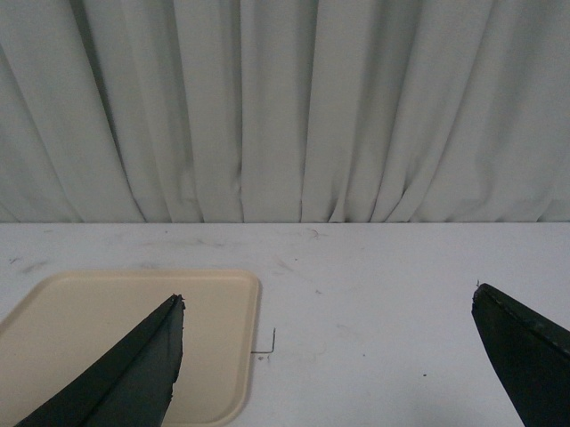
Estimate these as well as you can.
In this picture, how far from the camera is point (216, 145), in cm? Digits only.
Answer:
52.8
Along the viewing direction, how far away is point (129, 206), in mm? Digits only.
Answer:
620
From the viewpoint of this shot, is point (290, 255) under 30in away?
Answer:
Yep.
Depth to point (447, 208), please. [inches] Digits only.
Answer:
23.8
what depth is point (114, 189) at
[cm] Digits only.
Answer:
59.4
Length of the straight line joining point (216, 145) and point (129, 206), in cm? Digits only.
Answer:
21.4
